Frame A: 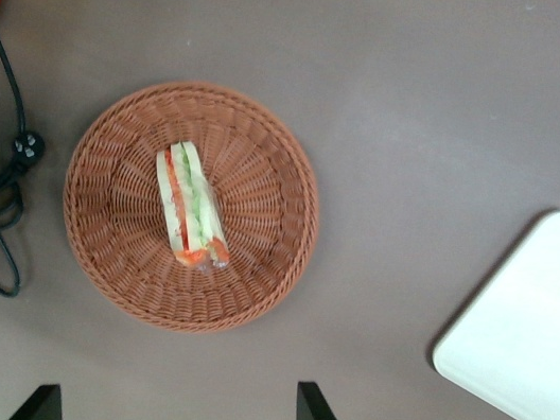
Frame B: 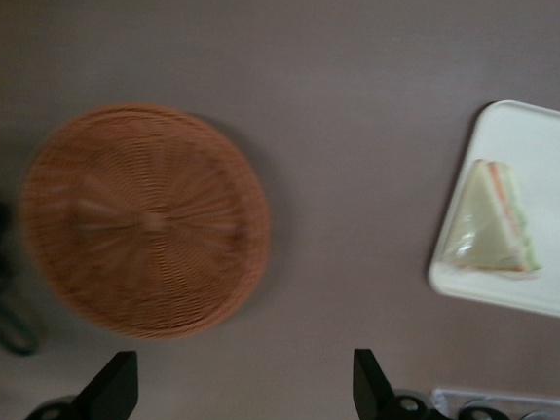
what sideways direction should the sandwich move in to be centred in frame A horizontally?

right

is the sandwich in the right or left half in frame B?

right

